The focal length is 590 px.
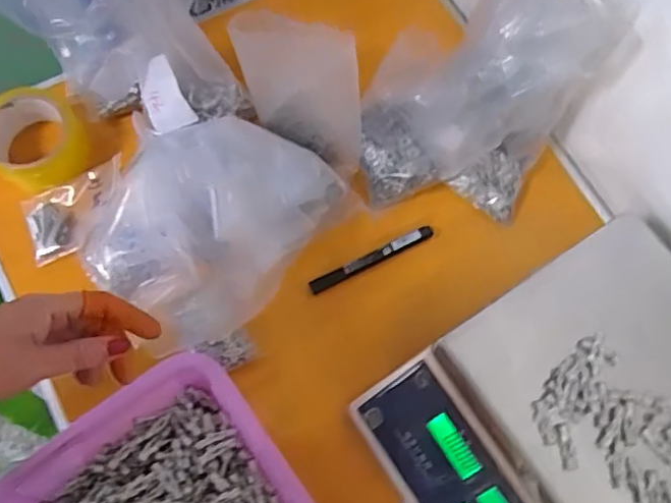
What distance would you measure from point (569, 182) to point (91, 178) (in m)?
0.506

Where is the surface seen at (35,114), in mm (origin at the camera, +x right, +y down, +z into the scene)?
(-318, -145, 644)

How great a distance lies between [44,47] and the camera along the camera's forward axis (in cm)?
149.4

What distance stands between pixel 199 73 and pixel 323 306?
267 millimetres

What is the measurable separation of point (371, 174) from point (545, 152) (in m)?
0.190

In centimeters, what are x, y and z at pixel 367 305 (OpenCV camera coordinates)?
(3.4, 5.7, 61.5)

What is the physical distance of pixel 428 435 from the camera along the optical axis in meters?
0.513

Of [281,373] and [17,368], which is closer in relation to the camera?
[17,368]

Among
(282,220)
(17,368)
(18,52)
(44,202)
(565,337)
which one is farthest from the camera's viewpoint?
(18,52)

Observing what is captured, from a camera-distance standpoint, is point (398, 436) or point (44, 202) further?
point (44, 202)

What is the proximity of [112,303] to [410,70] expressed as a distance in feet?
1.172

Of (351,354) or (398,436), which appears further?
(351,354)

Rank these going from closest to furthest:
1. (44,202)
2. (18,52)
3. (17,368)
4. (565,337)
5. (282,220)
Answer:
(17,368) < (565,337) < (282,220) < (44,202) < (18,52)

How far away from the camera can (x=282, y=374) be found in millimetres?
600

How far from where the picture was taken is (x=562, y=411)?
1.519ft

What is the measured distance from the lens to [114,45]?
645 mm

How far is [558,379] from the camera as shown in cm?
46.2

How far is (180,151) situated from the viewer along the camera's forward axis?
0.539 meters

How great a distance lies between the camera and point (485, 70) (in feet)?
1.845

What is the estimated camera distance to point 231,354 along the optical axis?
57.4 cm

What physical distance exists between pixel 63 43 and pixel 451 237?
455 millimetres

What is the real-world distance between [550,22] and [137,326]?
422 millimetres

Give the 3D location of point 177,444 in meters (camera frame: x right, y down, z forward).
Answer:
(-0.137, 0.168, 0.516)
